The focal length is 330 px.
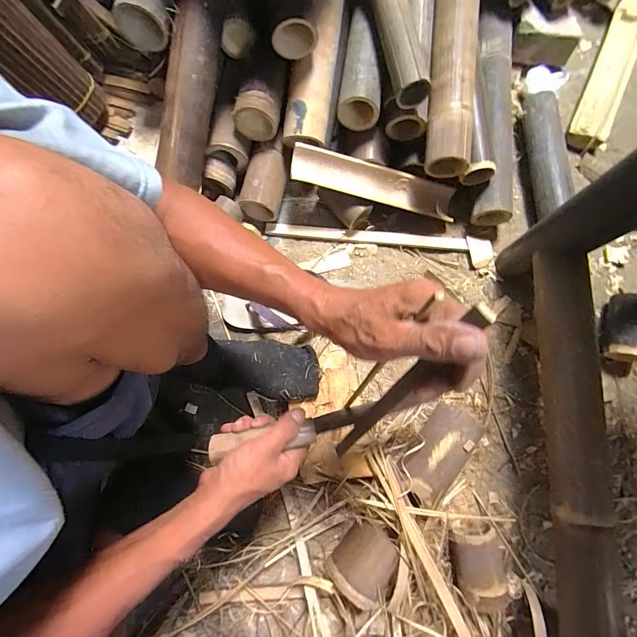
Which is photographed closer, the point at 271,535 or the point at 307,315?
the point at 307,315

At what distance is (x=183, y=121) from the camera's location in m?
0.489

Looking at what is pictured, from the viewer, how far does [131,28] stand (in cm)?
48.9

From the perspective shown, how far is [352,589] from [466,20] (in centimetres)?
84.4

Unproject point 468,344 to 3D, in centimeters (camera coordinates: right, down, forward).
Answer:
(9.1, 1.6, 20.1)

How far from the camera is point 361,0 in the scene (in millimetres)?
519

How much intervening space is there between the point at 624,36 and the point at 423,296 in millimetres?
878

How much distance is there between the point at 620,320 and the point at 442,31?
0.544 meters

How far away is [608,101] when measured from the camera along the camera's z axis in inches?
24.92

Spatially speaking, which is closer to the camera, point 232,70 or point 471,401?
point 471,401

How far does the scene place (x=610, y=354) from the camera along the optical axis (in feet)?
1.774

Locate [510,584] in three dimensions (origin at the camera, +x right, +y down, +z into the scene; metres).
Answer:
(0.266, 0.369, 0.459)

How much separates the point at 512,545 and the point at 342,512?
0.863 feet

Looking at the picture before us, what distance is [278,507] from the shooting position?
0.524 meters

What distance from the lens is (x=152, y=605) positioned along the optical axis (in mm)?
491

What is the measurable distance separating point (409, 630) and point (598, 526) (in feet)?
0.934

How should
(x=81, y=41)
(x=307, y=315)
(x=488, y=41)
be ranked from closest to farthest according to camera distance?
(x=307, y=315) → (x=81, y=41) → (x=488, y=41)

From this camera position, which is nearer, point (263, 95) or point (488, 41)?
point (263, 95)

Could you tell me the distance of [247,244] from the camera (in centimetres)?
30.5

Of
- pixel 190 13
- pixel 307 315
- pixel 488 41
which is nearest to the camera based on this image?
pixel 307 315

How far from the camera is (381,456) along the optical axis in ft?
1.662

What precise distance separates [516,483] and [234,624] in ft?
1.587

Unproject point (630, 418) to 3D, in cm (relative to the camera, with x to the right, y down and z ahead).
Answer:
(50.1, 16.1, 53.3)
